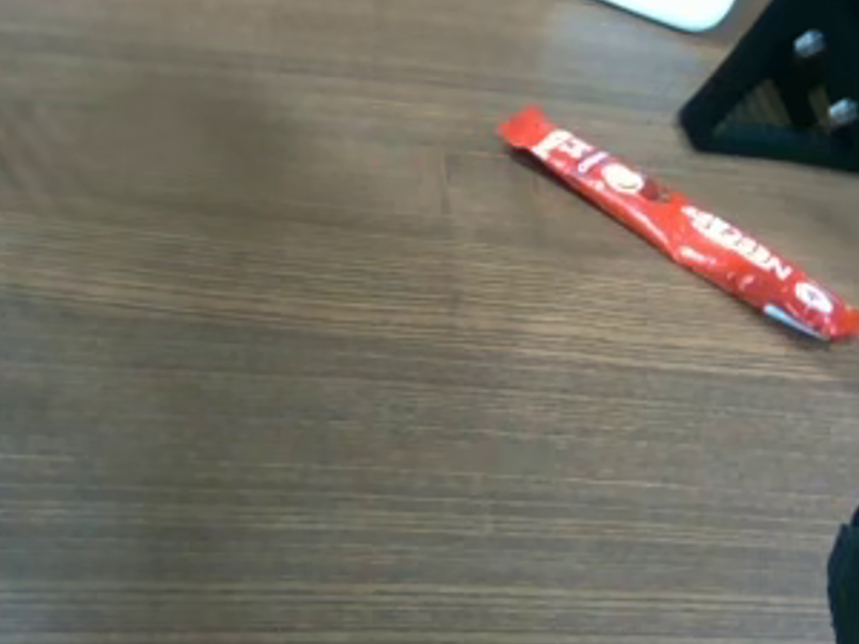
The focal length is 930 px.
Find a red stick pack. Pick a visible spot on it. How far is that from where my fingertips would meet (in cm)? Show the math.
Where the fingertips would meet: at (367, 558), depth: about 9.5 cm
Red stick pack: at (705, 244), depth: about 35.6 cm
Ahead = object depth - fingertip depth = 35.6 - 9.5 = 26.1 cm
Right of the fingertips: about 12.7 cm
Down from the fingertips: about -2.8 cm
Total distance = sqrt(ahead^2 + right^2 + down^2) = sqrt(26.1^2 + 12.7^2 + (-2.8)^2) = 29.2 cm
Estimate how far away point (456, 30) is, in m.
0.456
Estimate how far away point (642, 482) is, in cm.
28.3
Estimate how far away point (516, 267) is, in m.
0.341
